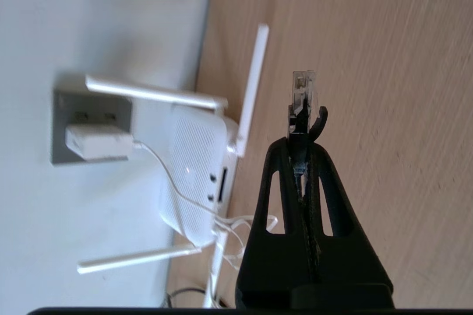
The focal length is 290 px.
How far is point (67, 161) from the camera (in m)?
0.340
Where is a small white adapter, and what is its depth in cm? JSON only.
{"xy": [98, 141], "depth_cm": 32.7}
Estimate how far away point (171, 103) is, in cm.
41.2
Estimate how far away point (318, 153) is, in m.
0.117
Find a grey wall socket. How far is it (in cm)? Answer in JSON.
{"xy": [61, 131], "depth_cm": 32.5}
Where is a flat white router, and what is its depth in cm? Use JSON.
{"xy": [191, 175], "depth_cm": 42.2}
